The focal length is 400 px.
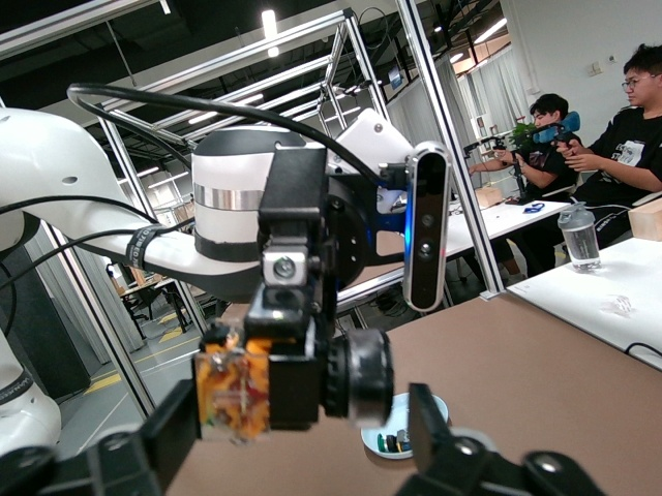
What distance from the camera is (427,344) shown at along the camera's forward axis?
1.12 metres

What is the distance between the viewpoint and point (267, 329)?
0.467 feet

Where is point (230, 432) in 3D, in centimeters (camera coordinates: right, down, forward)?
(-3.7, 6.5, 14.2)

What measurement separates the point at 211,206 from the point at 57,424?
625 millimetres

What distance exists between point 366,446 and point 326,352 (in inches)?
29.80

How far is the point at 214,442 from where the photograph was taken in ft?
3.38

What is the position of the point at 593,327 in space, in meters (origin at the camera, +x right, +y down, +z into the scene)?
(0.600, 0.179, 0.917)

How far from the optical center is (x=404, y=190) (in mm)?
238

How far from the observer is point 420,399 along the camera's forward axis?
0.14 m

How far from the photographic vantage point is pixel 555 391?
0.77 metres

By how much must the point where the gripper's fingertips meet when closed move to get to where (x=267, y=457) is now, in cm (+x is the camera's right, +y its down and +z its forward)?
(-13.8, 40.8, 73.1)

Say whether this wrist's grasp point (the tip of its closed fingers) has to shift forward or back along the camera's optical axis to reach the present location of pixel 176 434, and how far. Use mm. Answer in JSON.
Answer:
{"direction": "back", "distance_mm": 35}

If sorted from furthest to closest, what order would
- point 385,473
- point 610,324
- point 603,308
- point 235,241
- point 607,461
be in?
point 603,308, point 610,324, point 385,473, point 607,461, point 235,241

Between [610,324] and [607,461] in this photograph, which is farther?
[610,324]

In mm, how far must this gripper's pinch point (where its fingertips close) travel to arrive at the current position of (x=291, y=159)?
114

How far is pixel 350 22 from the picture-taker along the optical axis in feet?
5.79

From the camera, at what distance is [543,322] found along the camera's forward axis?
101.4 centimetres

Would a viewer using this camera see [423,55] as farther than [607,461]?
Yes

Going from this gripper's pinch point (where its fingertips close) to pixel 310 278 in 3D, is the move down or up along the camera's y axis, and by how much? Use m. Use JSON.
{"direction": "up", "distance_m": 0.048}

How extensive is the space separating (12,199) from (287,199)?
34.0cm

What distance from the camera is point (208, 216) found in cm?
29.9

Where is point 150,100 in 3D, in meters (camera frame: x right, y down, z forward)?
(-0.107, -0.087, 0.232)

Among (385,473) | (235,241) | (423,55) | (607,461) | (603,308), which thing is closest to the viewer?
(235,241)

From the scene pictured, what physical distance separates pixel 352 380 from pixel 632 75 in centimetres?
272.8

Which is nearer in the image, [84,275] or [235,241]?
[235,241]

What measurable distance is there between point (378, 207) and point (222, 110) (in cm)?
10.9

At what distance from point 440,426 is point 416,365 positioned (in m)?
0.97
